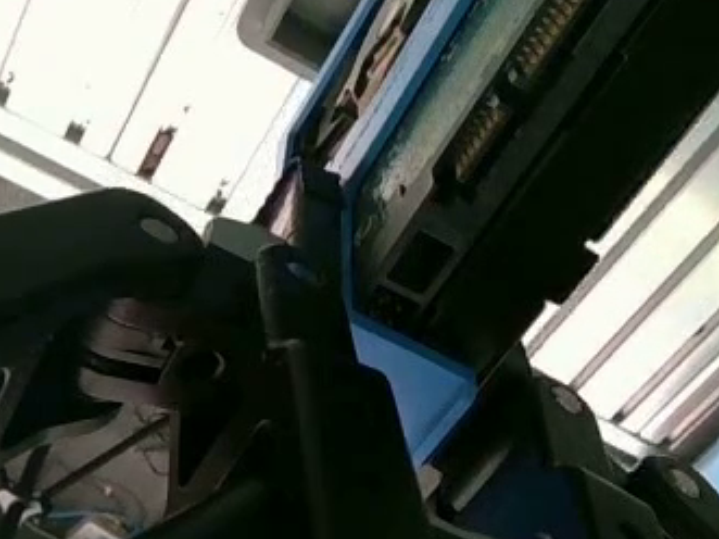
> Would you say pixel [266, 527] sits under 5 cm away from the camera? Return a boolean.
false
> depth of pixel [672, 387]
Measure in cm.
52.6 cm
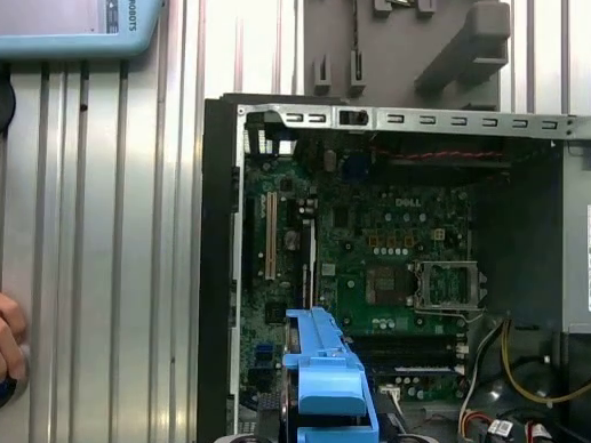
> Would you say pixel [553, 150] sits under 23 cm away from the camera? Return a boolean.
false
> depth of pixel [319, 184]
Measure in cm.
46.1 cm
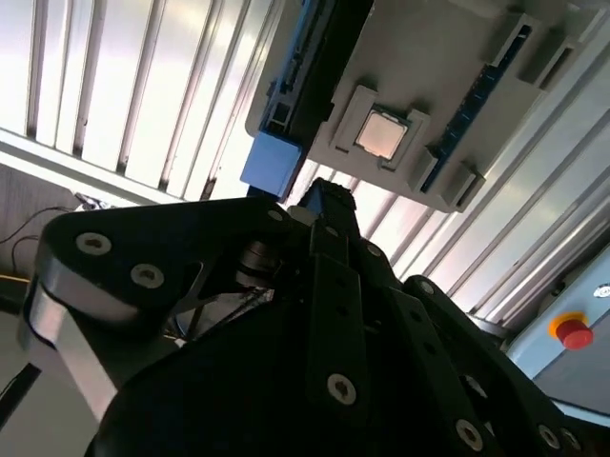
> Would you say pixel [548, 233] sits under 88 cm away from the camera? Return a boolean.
true
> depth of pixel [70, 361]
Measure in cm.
7.2 cm
